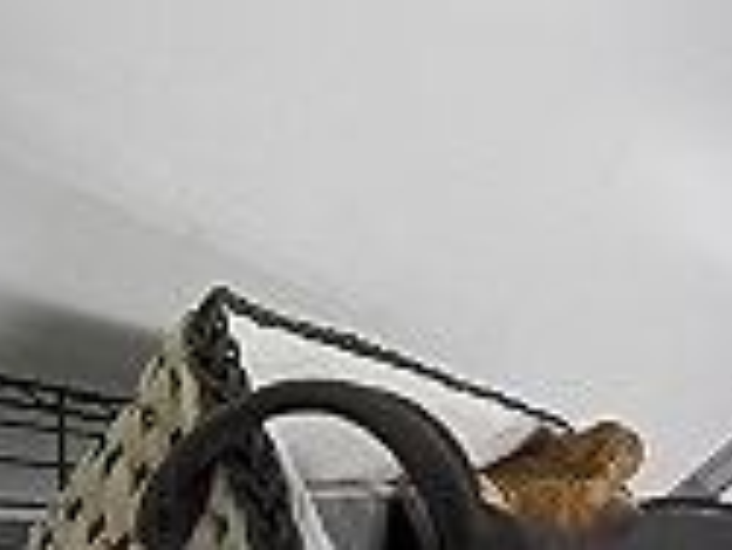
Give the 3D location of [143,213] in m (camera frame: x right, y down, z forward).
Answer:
(-0.143, -0.040, 0.329)

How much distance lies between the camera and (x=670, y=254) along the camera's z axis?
64.6cm

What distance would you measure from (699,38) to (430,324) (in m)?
0.33

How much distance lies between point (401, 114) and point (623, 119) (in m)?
0.22

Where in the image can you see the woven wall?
(120,471)

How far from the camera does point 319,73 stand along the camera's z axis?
33.2 centimetres

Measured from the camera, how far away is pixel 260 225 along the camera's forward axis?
1.222ft

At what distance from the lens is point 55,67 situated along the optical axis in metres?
0.27

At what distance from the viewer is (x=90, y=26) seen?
26.3 cm

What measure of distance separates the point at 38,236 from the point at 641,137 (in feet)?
1.63

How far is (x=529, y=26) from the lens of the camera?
38.1 centimetres

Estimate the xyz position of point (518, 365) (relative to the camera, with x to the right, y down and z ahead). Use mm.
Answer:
(183, 110, 646)

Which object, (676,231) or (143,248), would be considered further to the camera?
(676,231)

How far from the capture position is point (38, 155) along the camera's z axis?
28.2 centimetres

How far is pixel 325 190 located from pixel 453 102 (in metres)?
0.11

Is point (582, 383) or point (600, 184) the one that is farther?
point (582, 383)

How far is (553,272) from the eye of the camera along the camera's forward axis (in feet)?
1.85

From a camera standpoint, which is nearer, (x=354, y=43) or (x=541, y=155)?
(x=354, y=43)
